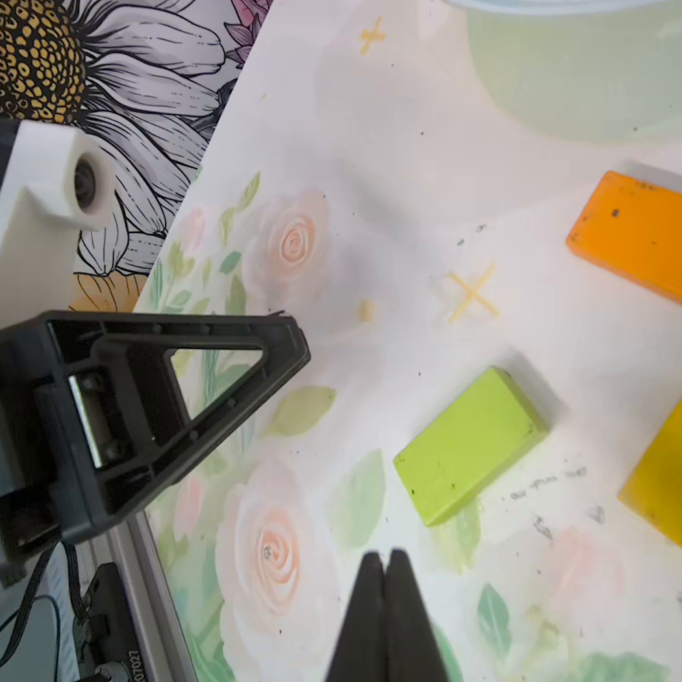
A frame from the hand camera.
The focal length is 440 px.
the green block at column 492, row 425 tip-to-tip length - 6.3cm
